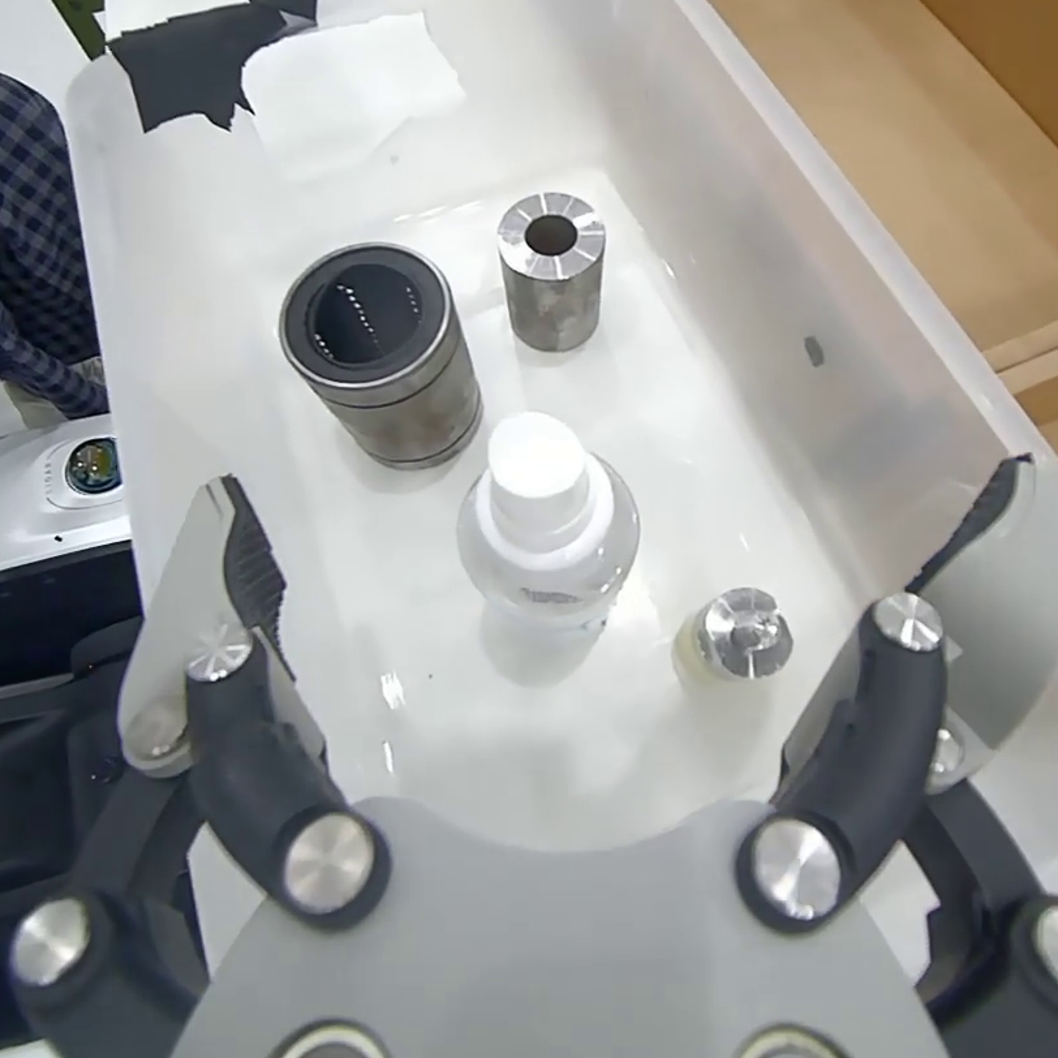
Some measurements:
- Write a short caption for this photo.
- A robot gripper reaches into a white bin holding a bottle and several metal parts.
- I need the length of the grey metal cylinder near 554,280. Measure in inches. Reply in plain English.
- Tip to tip, the grey metal cylinder near 554,280 measures about 2.4 inches.
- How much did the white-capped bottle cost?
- Can't tell from the photo.
- Can the hand, opened 0.5 inches, get around the small silver knob near 739,637?
- No
- distance from the grey metal cylinder near 554,280 to the small silver knob near 739,637 in inches? Reply in plain English.
- Straight-line distance, the grey metal cylinder near 554,280 to the small silver knob near 739,637: 5.0 inches.
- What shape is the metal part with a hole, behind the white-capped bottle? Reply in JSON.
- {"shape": "cylinder"}
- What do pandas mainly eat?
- Bamboo
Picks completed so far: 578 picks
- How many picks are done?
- 578 picks
